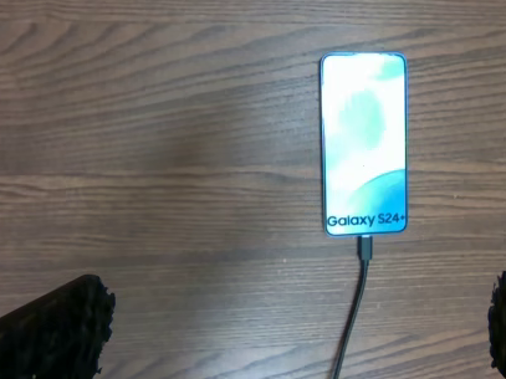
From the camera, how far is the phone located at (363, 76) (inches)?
Approximately 13.6 in.
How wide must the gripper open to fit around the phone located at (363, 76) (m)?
Approximately 0.074 m.
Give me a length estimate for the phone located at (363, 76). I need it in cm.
Approximately 15.7 cm.
